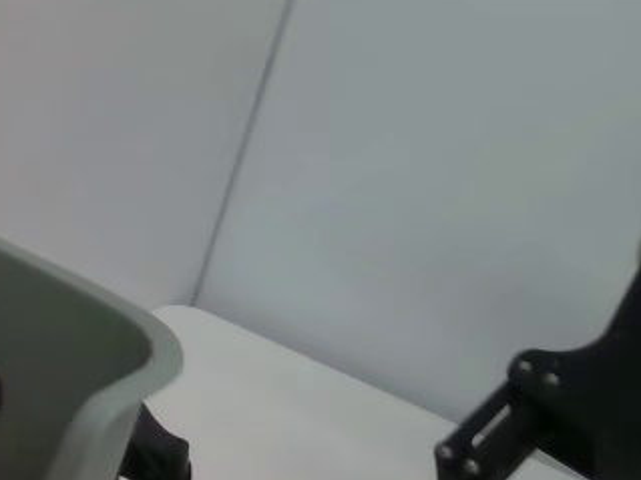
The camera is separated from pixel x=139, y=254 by 87.6 centimetres.
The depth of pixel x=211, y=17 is 83.4 centimetres.
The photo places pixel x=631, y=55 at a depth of 83.7 centimetres.
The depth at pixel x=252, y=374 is 87.9 centimetres.
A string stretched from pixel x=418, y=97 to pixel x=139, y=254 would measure 23.3 centimetres.
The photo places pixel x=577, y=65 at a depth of 85.2 centimetres.
